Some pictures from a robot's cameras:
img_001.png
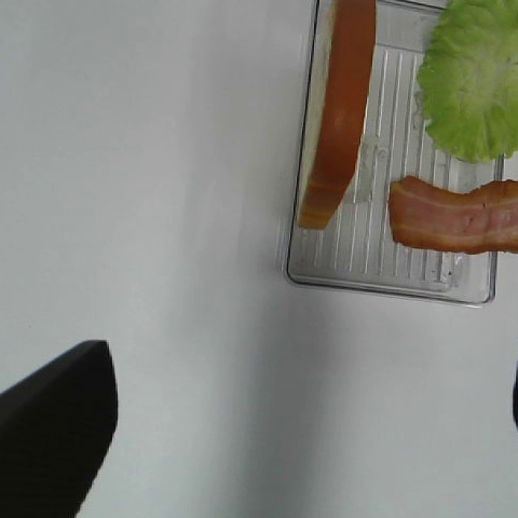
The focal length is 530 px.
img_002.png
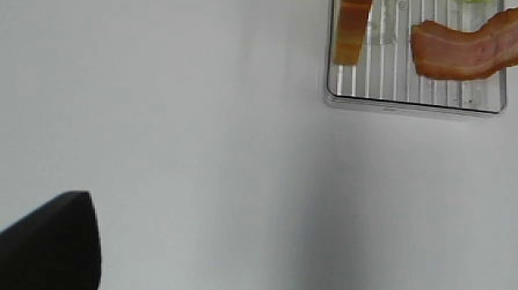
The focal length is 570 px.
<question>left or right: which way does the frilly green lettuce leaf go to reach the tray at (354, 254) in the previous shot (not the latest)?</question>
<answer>left</answer>
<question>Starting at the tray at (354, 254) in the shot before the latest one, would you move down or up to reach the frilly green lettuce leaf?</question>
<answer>up</answer>
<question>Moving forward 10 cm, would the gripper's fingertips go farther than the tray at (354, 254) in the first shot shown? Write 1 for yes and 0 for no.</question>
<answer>0</answer>
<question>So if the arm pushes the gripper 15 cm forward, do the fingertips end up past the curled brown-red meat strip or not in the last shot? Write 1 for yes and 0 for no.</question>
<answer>0</answer>
